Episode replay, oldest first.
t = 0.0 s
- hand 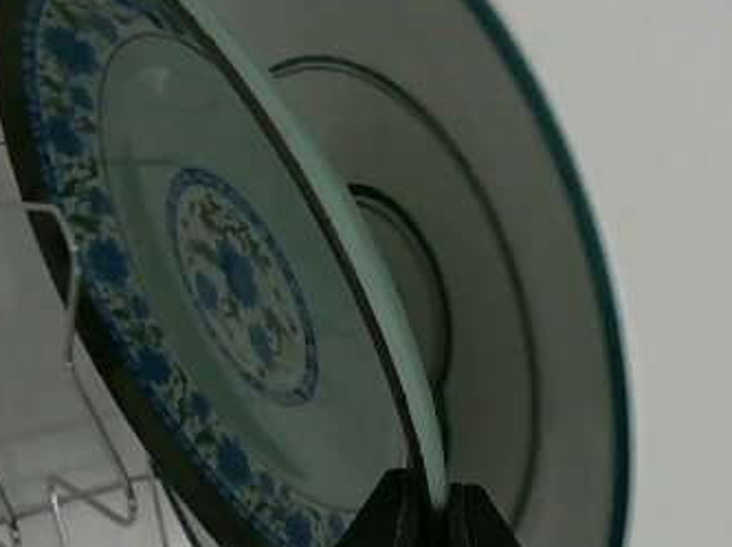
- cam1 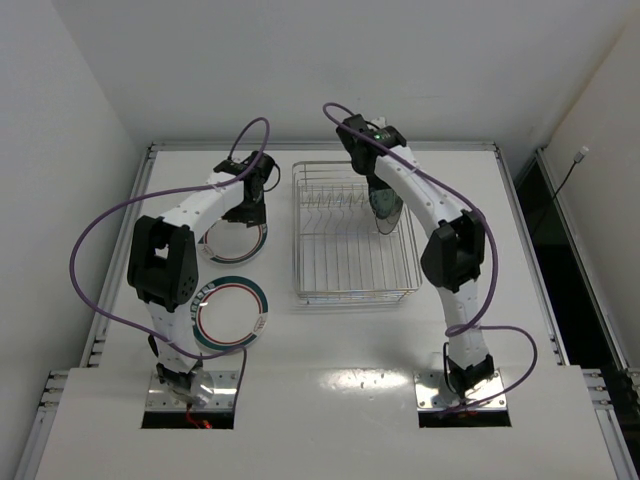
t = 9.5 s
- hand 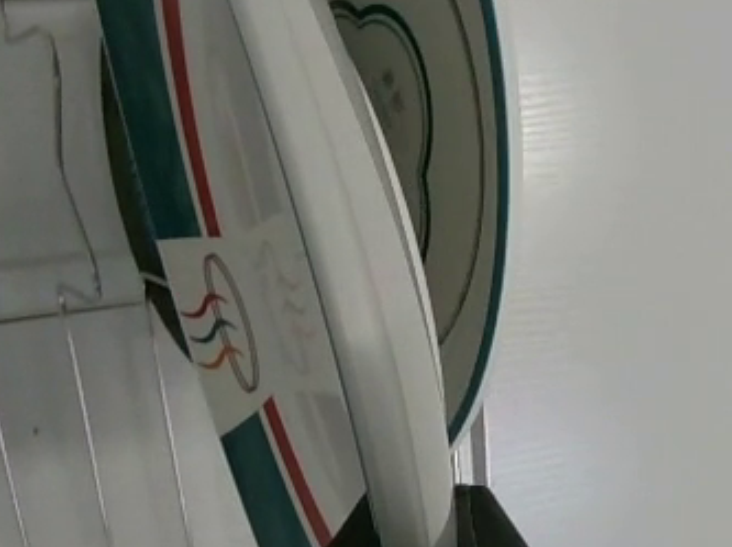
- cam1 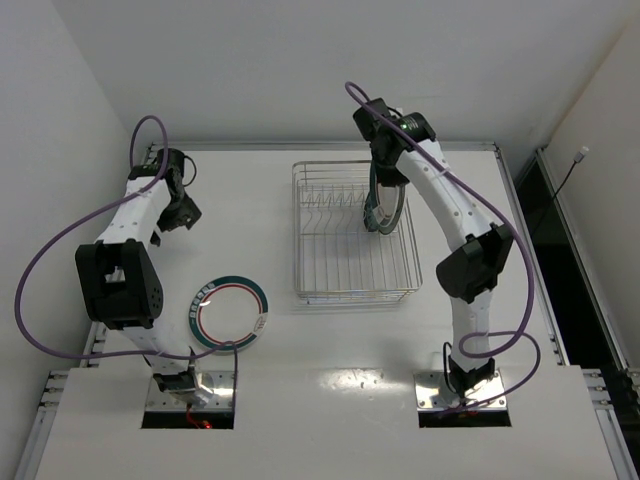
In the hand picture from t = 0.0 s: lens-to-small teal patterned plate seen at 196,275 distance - 208 mm.
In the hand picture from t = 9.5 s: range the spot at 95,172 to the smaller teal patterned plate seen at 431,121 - 173 mm.
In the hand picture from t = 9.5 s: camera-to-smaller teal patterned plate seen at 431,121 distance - 224 mm.
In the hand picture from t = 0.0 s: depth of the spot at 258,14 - 190 mm.
